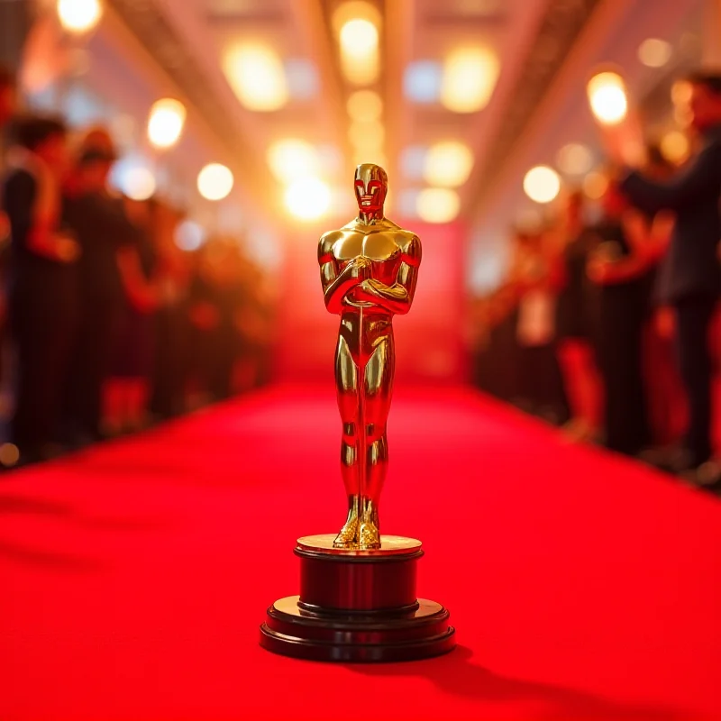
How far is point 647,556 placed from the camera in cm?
278

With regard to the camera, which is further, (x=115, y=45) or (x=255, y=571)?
(x=115, y=45)

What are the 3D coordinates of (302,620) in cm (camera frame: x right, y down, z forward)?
(-9, 40, 166)

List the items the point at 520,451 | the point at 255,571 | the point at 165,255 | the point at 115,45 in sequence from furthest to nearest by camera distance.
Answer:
the point at 115,45 → the point at 165,255 → the point at 520,451 → the point at 255,571

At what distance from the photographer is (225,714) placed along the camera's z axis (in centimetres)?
142

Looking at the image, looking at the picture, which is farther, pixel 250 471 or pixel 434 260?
pixel 434 260

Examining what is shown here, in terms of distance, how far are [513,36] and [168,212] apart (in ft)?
24.0

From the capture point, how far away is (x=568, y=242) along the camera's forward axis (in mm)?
7258

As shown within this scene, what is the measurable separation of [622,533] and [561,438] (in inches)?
153

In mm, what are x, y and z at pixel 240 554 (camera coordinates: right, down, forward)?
(-290, 469, 2637)

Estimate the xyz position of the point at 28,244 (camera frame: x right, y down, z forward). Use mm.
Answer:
(-1594, -556, 5242)

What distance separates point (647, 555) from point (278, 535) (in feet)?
3.16

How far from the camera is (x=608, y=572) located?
2.52 meters

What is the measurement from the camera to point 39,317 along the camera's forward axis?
541 cm

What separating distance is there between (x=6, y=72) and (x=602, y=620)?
13.3 feet

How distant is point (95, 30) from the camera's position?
42.8ft

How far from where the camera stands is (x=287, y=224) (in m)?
12.1

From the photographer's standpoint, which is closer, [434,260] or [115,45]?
[434,260]

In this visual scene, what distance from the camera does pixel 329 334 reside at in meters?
12.0

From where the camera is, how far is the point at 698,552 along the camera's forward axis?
2863 millimetres

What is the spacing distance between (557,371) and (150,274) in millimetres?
3844

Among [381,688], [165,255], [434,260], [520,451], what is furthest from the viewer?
[434,260]

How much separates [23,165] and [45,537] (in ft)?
9.30
